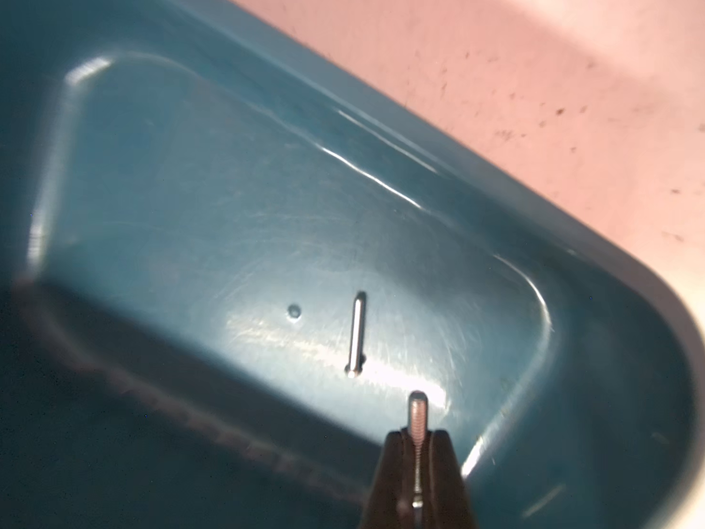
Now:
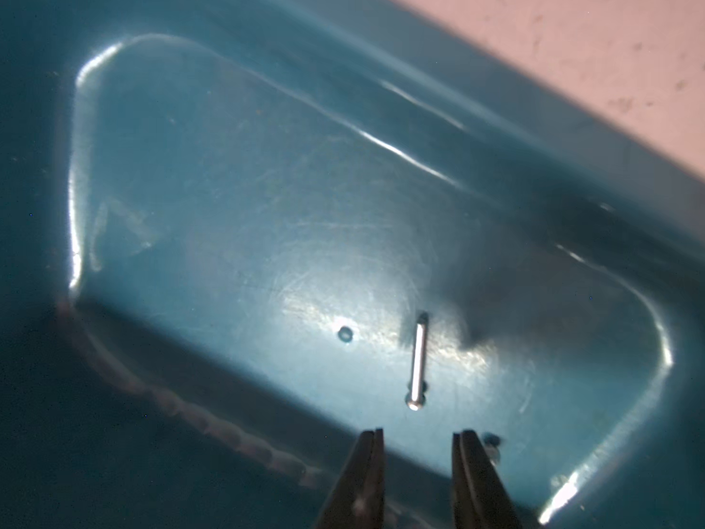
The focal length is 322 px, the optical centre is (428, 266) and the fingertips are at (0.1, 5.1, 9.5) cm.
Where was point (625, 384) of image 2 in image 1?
[520, 350]
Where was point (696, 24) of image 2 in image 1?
[548, 84]
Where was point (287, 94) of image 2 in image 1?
[253, 109]
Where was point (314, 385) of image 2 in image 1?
[263, 359]
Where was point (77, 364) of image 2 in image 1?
[28, 343]
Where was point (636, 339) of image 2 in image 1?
[526, 312]
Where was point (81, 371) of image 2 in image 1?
[31, 349]
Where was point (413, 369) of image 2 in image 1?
[352, 343]
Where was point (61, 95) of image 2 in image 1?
[50, 95]
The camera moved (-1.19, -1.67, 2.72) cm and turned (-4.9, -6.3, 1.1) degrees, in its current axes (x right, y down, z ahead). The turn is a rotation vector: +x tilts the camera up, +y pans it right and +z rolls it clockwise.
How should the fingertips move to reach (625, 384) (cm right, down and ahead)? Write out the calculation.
In image 1: (520, 350)
Lens distortion: small
Without the rotation = (520, 350) rotated by (4.9, 6.3, -1.1) degrees = (559, 322)
Parallax in x = 559 − 625 = -66 px
Pixels from centre = 559 − 428 = 131 px
Depth = (focal length × move right − pixels from centre × move ahead) / parallax = (322 × (-1.19) − 131 × 2.72) / (-66) = (-383.18 − 356.32) / (-66) = -739.5 / (-66) = 11.2 cm
Right of the camera ≈ 6.9 cm
Down from the camera ≈ 3.8 cm
Offset = (right, down, depth) − fingertips = (6.9, 3.8, 11.2) − (0.1, 5.1, 9.5) = (6.8, -1.3, 1.7) cm
Is that point where the fingertips would close? no
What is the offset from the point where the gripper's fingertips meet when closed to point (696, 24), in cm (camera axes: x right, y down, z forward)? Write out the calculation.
In image 1: (548, 84)
Lens distortion: small
Without the rotation = (548, 84) rotated by (4.9, 6.3, -1.1) degrees = (594, 32)
Parallax in x = 594 − 696 = -102 px
Pixels from centre = 594 − 428 = 166 px
Depth = (focal length × move right − pixels from centre × move ahead) / parallax = (322 × (-1.19) − 166 × 2.72) / (-102) = (-383.18 − 451.52) / (-102) = -834.7 / (-102) = 8.2 cm
Right of the camera ≈ 6.8 cm
Down from the camera ≈ -5.8 cm
Offset = (right, down, depth) − fingertips = (6.8, -5.8, 8.2) − (0.1, 5.1, 9.5) = (6.7, -10.9, -1.3) cm
Is that point where the fingertips would close? no
